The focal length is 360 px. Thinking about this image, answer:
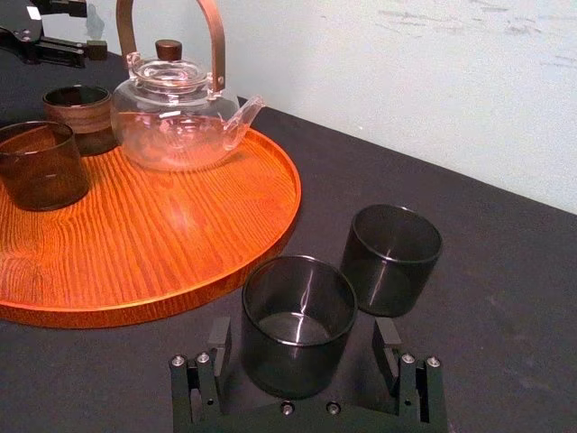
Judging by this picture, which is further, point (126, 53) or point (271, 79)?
point (271, 79)

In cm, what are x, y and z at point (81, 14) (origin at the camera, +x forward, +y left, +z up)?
(39.7, 23.6, 23.4)

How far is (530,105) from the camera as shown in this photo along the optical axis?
1.253ft

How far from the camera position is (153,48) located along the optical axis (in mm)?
676

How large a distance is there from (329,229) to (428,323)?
121 mm

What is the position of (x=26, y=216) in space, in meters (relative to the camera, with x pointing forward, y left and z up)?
(0.310, 0.233, 0.005)

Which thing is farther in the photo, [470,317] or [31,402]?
[470,317]

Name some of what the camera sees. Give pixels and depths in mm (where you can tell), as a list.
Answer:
- glass teapot [176,122]
- round orange-brown tray [136,234]: 305 mm

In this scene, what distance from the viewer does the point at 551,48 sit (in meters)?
0.351

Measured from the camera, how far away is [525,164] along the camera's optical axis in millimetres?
411

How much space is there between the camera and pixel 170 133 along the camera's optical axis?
1.170 ft

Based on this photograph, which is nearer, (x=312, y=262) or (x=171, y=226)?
(x=312, y=262)

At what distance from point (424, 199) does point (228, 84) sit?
0.398m

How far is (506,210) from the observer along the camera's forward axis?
1.278 ft

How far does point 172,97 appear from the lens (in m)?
0.353

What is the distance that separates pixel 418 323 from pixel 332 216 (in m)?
0.135

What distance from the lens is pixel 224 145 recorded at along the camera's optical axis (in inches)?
15.04

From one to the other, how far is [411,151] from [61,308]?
43.1 centimetres
